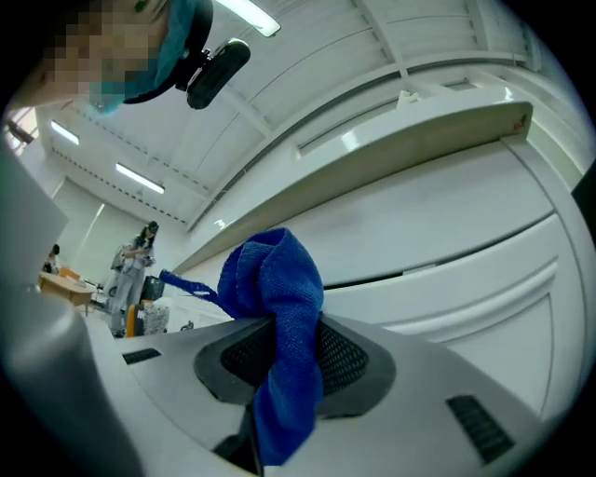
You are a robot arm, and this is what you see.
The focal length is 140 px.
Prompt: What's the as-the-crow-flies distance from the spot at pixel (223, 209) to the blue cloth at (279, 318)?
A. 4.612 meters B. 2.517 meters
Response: B

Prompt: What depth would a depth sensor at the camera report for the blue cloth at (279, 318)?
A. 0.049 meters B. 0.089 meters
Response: B

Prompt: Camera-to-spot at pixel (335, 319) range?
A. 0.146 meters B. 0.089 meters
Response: B

